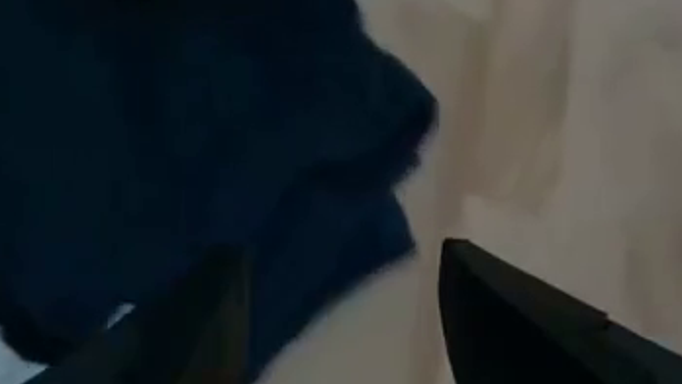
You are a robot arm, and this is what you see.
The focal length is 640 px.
Q: The blue cloth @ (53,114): still ahead of the fingertips after they advance 20 cm in the direction they face?
[1] No [2] Yes
A: [1] No
Q: Is the blue cloth left or right of the robot hand?
[1] left [2] right
A: [1] left
